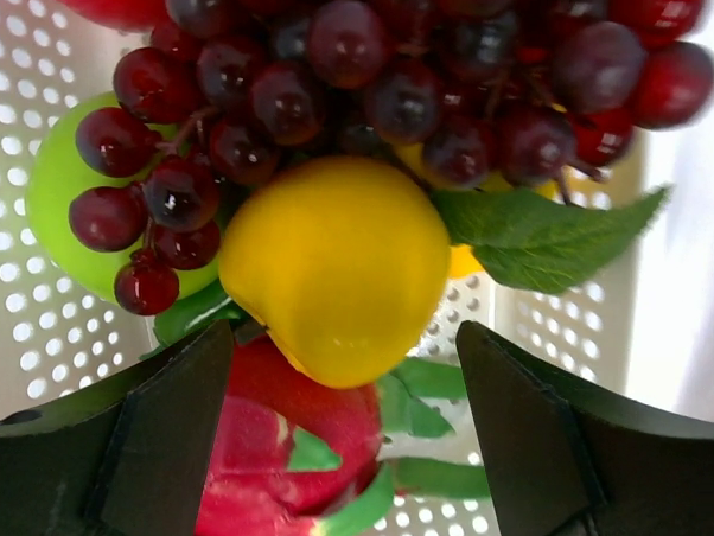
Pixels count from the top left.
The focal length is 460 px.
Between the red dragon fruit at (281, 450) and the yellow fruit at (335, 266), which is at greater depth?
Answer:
red dragon fruit
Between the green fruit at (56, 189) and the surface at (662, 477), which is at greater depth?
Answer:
green fruit at (56, 189)
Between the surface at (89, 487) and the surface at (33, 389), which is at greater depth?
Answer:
surface at (33, 389)
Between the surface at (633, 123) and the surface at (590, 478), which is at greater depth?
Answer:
surface at (633, 123)
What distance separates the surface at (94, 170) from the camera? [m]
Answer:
0.137
